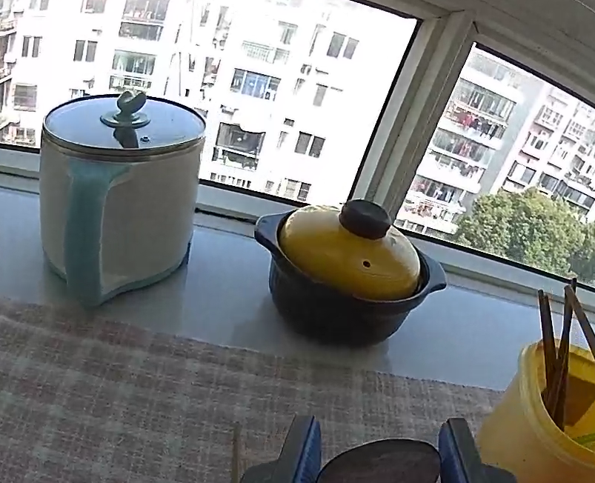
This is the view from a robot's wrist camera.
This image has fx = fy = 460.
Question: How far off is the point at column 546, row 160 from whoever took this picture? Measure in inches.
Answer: 22.6 in or so.

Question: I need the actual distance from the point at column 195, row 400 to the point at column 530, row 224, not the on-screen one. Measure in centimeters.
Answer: roughly 54.1 cm

